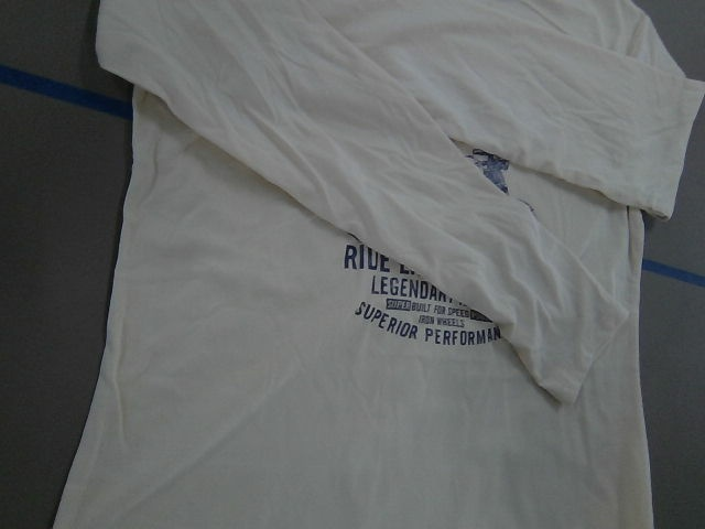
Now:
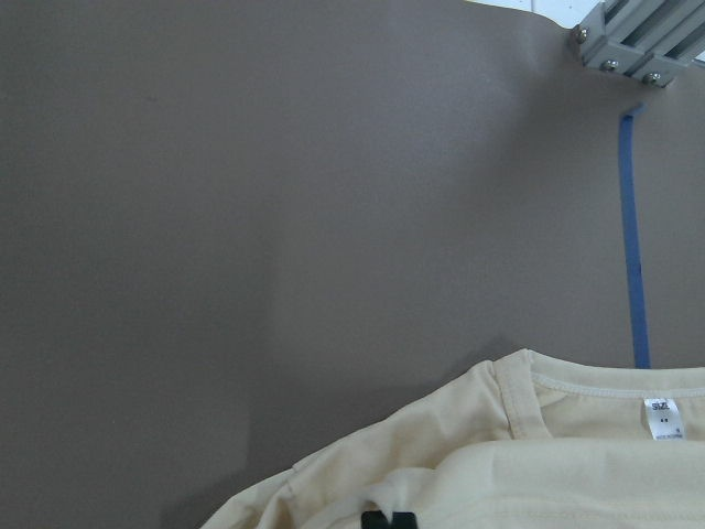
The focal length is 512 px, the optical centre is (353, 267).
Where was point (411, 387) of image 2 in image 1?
out of view
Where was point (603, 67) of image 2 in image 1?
out of view
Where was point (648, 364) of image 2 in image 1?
out of view
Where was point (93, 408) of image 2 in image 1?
out of view
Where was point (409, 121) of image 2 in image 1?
out of view
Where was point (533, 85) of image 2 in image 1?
out of view
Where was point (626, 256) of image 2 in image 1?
out of view
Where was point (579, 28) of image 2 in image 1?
out of view
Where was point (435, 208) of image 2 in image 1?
out of view
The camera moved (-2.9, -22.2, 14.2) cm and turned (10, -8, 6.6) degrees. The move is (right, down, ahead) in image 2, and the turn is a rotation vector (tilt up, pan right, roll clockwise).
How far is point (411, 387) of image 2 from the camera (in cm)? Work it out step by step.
In image 1: out of view, so can't triangulate
Depth: about 24.5 cm
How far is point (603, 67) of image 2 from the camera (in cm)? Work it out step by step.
In image 1: out of view, so can't triangulate
Depth: about 32.8 cm
